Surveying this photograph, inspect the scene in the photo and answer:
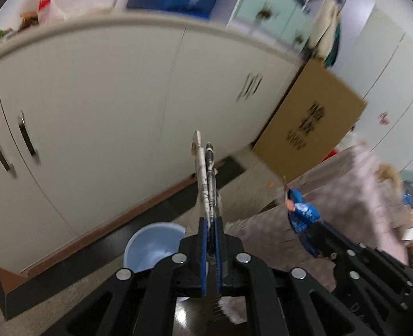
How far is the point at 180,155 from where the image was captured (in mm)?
715

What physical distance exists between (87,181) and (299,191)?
586 mm

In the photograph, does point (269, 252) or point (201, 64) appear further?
point (201, 64)

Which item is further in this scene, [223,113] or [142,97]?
[223,113]

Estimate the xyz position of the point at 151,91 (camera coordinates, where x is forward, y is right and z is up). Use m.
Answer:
(0.382, -0.130, 0.181)

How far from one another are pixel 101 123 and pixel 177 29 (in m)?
0.262

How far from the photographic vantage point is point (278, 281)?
0.063m

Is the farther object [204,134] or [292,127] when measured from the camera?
[292,127]

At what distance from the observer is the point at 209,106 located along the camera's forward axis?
60.6 cm

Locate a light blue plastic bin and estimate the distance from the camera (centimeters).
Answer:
(152, 248), 62.0 centimeters

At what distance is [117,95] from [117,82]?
0.106ft

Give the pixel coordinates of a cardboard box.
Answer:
(311,123)

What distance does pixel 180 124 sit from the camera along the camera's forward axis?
1.865 feet

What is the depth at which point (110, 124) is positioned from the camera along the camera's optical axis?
36.1 centimetres

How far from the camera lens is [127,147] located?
46.0 centimetres

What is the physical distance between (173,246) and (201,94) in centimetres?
55.0

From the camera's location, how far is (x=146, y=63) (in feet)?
1.015

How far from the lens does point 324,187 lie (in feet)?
0.863

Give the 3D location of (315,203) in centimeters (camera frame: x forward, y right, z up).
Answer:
(25.9, 18.6, -5.9)
